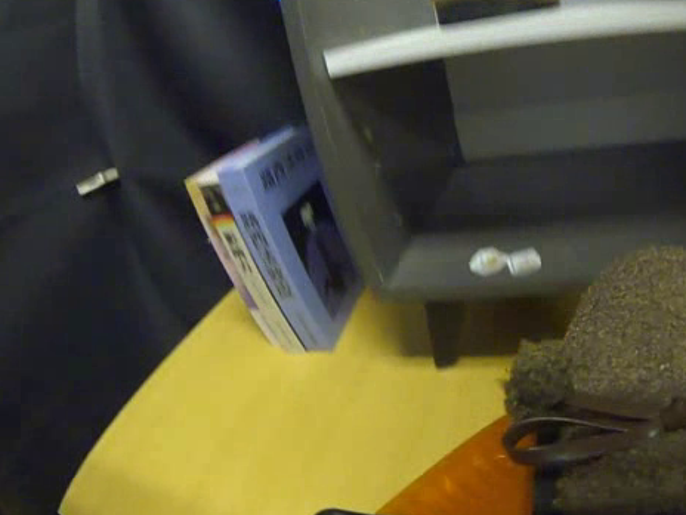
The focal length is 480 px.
estimated depth of the shelf located at 565,27	24.0 cm.
the point at 318,280 ↔ the box located at 281,237 distance	8.2 cm.
the point at 376,244 depth estimate	37.6 cm.
the shelf located at 565,27 / the point at 275,342 distance	47.0 cm.
estimated 3D distance, the point at 565,213 to the point at 336,484	33.4 cm.
distance camera to the point at 530,51	47.9 cm.
